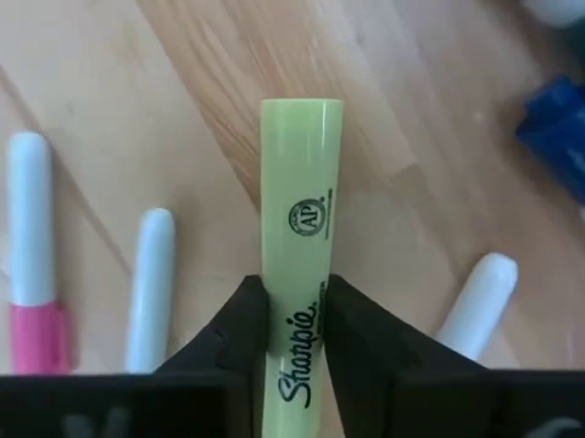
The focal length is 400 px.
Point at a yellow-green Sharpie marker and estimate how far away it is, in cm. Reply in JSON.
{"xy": [299, 208], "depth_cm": 8.9}
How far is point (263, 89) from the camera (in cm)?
10.3
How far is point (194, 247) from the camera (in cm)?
11.7
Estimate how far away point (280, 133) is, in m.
0.086
